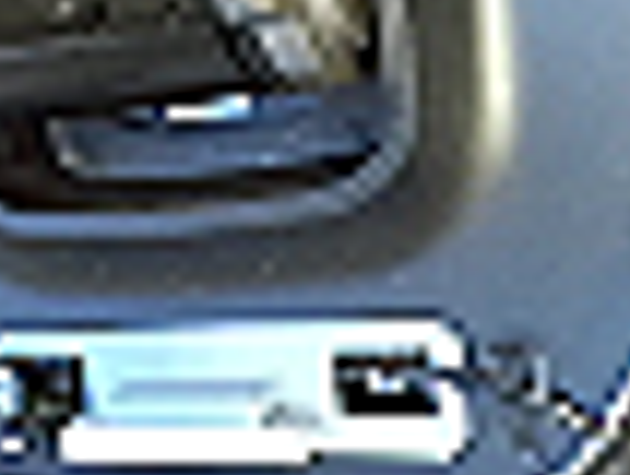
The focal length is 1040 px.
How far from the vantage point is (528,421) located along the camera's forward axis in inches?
16.03

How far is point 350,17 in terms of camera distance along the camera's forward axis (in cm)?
36.8

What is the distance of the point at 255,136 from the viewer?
46.9cm

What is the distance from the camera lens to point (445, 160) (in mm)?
402

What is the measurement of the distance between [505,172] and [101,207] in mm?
169

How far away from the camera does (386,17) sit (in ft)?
1.245

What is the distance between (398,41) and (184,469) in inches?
8.11

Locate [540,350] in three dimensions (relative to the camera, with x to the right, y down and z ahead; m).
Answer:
(0.085, 0.043, 0.402)

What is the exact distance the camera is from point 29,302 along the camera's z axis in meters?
0.474

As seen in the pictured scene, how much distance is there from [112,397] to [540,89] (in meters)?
0.226

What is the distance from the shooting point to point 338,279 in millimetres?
424

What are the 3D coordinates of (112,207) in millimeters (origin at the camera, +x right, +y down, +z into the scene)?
(-87, -13, 439)

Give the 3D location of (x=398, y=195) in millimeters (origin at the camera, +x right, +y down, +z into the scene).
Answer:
(32, -16, 410)

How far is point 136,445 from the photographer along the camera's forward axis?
16.98 inches

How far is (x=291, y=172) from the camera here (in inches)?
17.73
